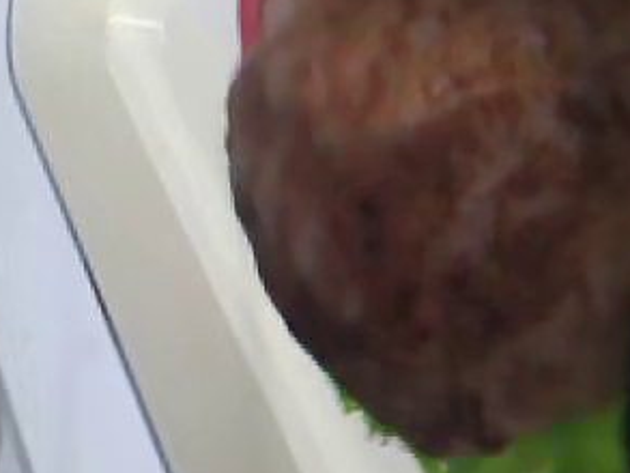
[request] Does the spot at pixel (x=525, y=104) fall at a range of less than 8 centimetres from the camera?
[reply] No.
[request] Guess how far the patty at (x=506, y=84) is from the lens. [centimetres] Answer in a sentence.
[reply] That's 13.6 centimetres.
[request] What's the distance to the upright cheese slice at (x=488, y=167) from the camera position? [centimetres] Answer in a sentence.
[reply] I can't tell, because I don't see any upright cheese slice.
